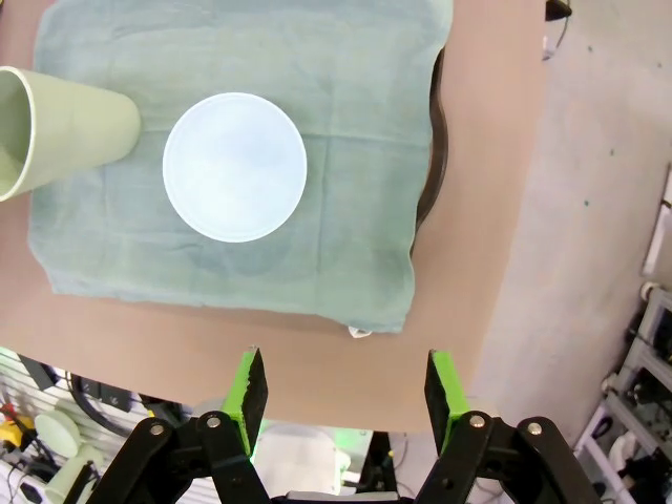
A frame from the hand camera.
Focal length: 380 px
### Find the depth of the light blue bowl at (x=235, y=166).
About 0.287 metres from the camera.

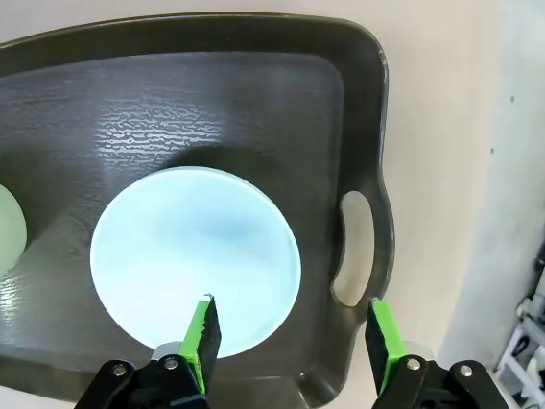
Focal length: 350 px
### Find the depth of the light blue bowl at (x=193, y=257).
About 0.183 metres from the camera.

